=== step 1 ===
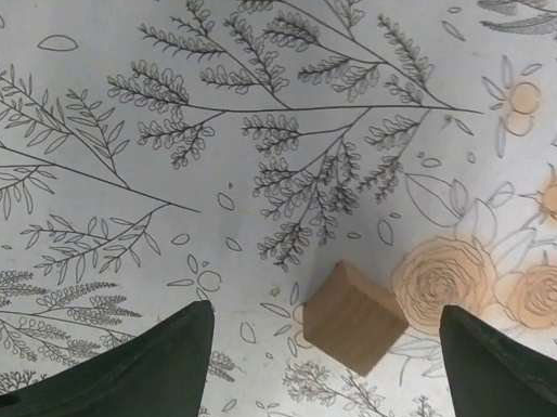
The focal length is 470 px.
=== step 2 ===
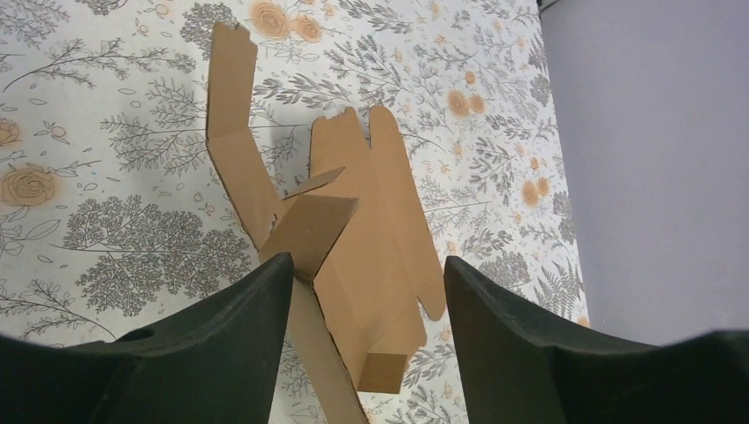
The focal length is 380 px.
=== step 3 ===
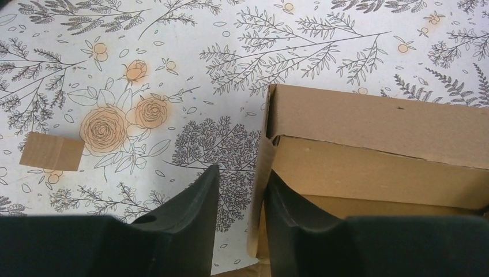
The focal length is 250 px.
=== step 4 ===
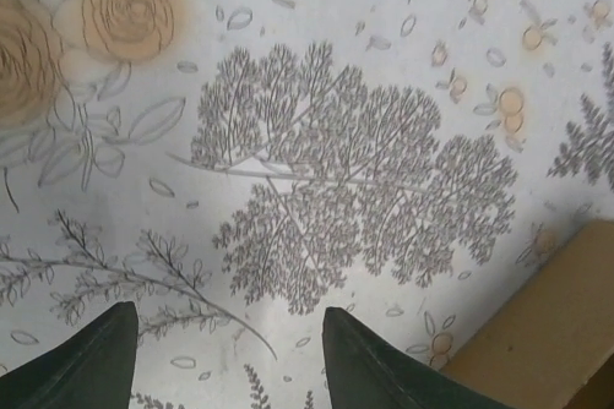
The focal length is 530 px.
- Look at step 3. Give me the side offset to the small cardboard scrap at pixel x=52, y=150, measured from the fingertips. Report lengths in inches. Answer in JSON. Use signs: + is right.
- {"right_in": -5.3}
